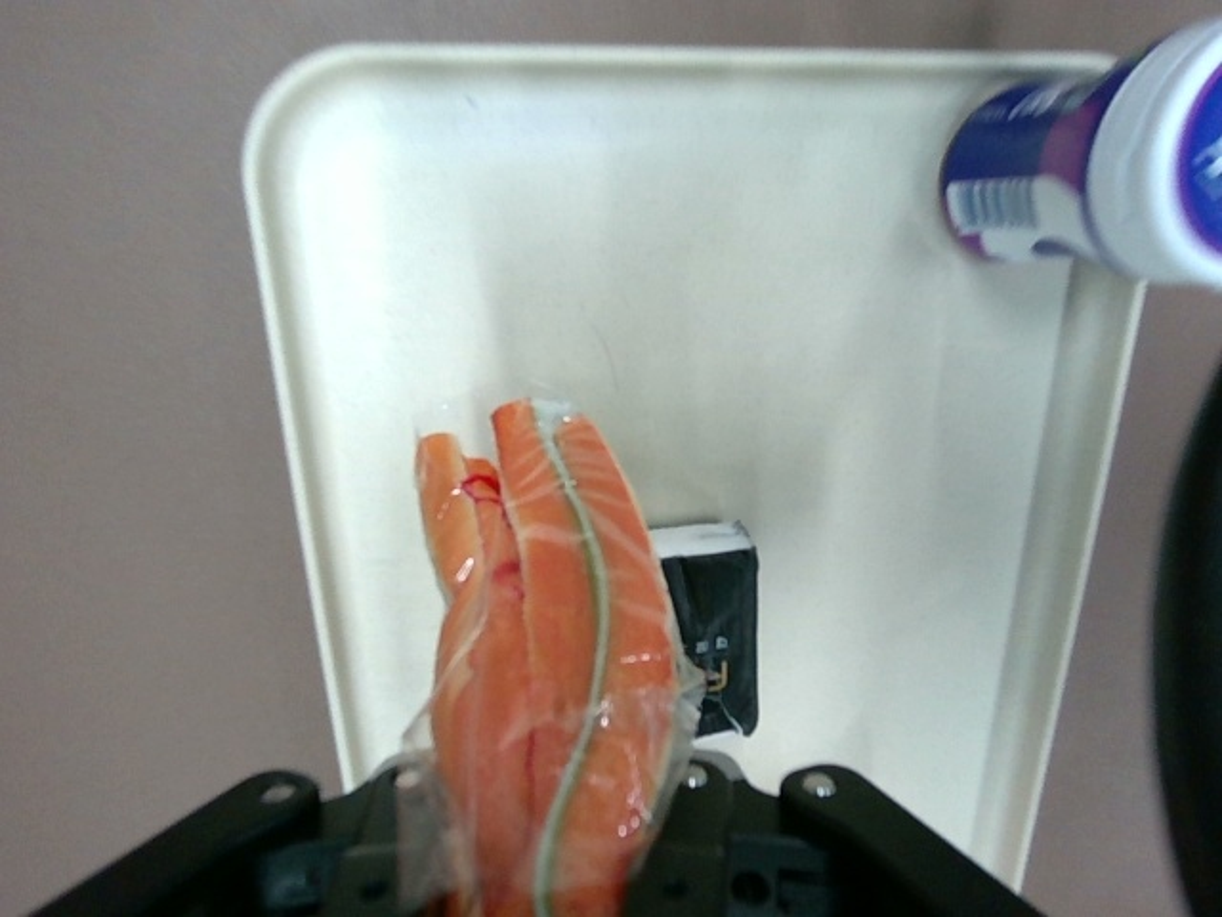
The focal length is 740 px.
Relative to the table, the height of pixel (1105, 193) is three inches.
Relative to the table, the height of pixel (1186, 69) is three inches.
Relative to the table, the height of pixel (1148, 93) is three inches.
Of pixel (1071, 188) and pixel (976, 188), pixel (976, 188) is lower.
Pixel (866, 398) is zero inches above the table.
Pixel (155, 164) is zero inches above the table.
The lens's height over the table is nine inches.
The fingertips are four inches off the table.
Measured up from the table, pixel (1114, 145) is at three inches.
